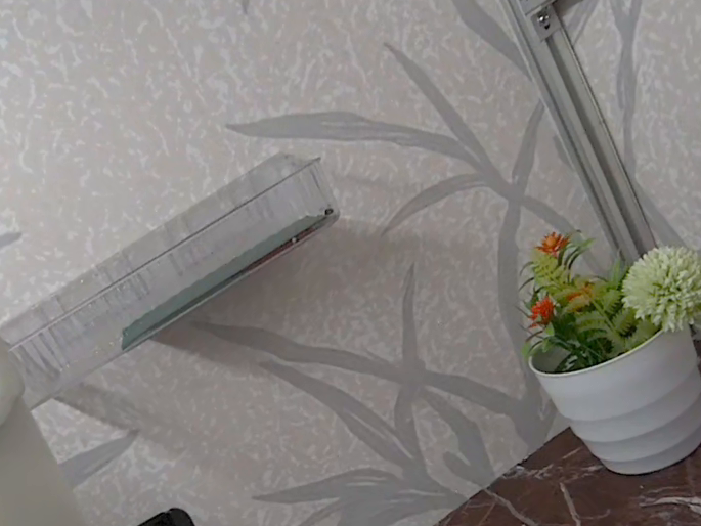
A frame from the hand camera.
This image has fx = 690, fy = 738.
1. Out of the spot at pixel (676, 254) and the spot at pixel (534, 170), which is closer in?
Should be the spot at pixel (676, 254).
2. How far does the camera sit from the spot at pixel (105, 457)? [cm]
The camera is 69.5 centimeters from the spot at pixel (105, 457).
3. From the camera's point of view, is the spot at pixel (40, 122) more than 100 centimeters away?
nope
4. What is the direct line distance between the spot at pixel (534, 170) and the spot at pixel (24, 254)? [cm]
Roughly 56.3 centimeters in a straight line.
5. Please identify which of the spot at pixel (458, 396) and the spot at pixel (24, 254) is nearest the camera.
Should be the spot at pixel (24, 254).
6. Depth of the spot at pixel (558, 113) from the viewer? [cm]
Looks like 83.4 centimeters.
7. Estimate, in the real 3D scene, the distance from the spot at pixel (40, 122) to the spot at pixel (105, 457). [cm]
Around 32.5 centimeters.
